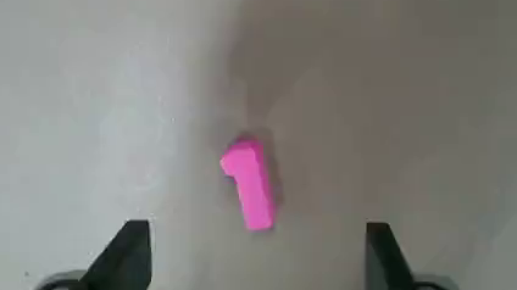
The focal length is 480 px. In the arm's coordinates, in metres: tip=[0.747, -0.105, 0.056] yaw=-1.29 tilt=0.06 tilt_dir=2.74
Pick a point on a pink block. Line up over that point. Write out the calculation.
Pink block: pixel (243, 162)
Going straight down, the gripper lands at: (273, 176)
Error right in the image ≈ -0.012 m
Error up in the image ≈ 0.010 m
Image right, in the arm's axes = (cos(yaw), sin(yaw)) = (cos(-1.29), sin(-1.29)) = (0.277, -0.961)
Image up, in the arm's axes = (-sin(yaw), cos(yaw)) = (0.961, 0.277)
Move = error right · image right + error up · image up = -0.012 · (0.277, -0.961) + 0.010 · (0.961, 0.277) = (0.006, 0.014) m
New position = tip + move = (0.747, -0.105) + (0.006, 0.014) = (0.753, -0.091) m
Length of the move = √(0.006² + 0.014²) = 0.015 m
Already lined up (within 0.02 m)? 0.015 < 0.02, so yes
